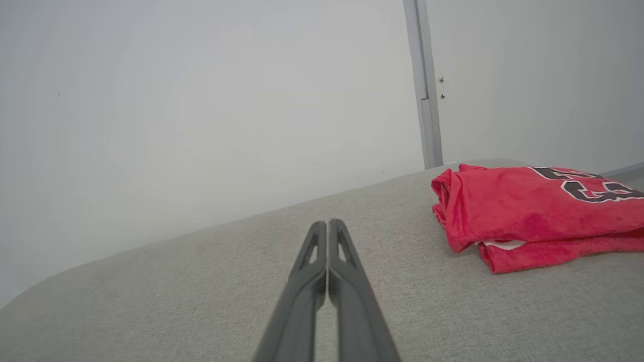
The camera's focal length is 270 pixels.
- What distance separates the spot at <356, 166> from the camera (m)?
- roughly 0.67 m
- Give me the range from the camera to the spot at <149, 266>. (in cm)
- roughly 44 cm
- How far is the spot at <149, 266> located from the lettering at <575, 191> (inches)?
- roughly 23 in
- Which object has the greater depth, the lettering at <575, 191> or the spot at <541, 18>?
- the spot at <541, 18>
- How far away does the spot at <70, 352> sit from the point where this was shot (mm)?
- roughly 305 mm
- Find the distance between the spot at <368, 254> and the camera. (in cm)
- roughly 31 cm
